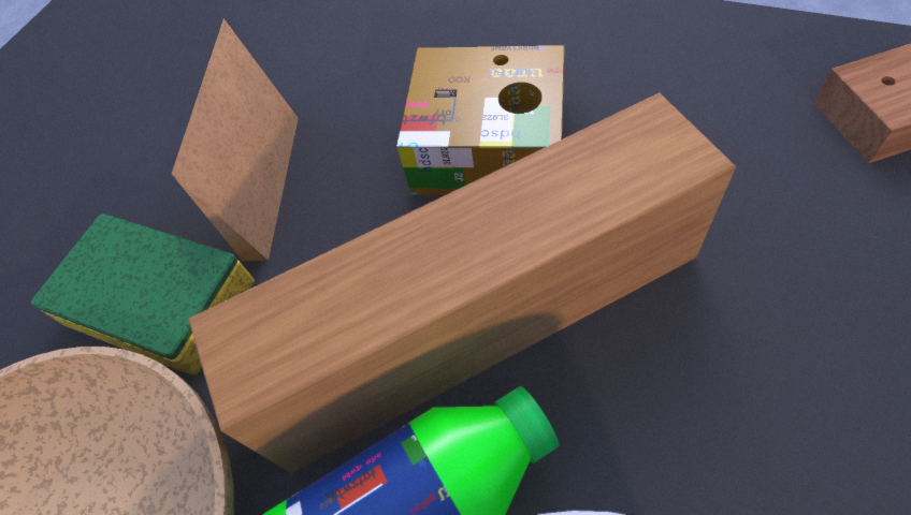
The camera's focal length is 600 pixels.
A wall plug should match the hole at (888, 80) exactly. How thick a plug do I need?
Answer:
7 millimetres
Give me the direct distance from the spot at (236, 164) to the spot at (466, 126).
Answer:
131 millimetres
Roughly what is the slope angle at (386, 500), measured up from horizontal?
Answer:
4 degrees
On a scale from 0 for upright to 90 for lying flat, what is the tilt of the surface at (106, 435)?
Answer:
67 degrees
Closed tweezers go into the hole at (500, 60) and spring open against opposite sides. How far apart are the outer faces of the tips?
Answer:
9 millimetres
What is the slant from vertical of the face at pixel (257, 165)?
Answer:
11 degrees
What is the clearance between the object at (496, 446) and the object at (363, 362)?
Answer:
15 millimetres
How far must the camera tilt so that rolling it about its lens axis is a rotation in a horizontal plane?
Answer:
32 degrees
